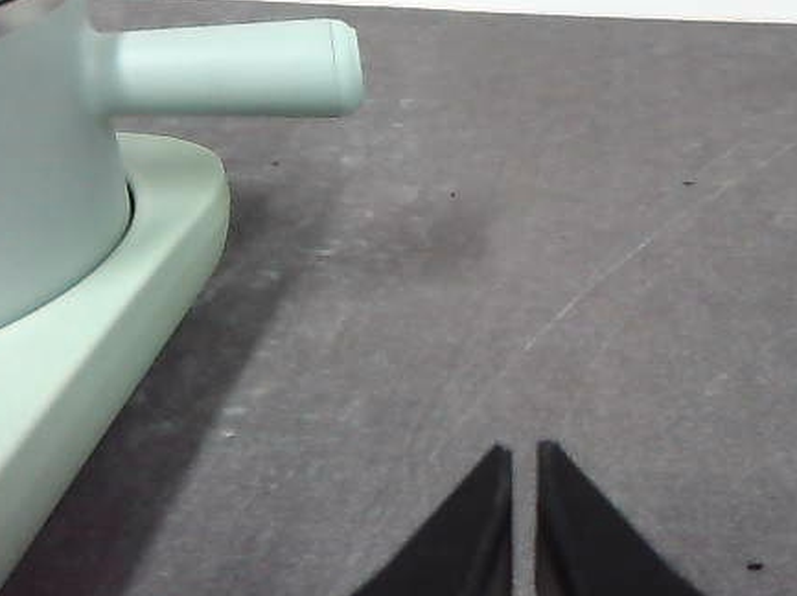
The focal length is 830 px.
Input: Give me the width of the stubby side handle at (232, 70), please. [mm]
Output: Maybe 28 mm.
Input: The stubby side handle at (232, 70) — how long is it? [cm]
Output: It's about 8 cm long.
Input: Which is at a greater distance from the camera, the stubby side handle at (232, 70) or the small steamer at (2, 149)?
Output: The stubby side handle, I'd say.
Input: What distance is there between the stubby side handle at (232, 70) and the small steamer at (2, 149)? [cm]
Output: Looks like 7 cm.
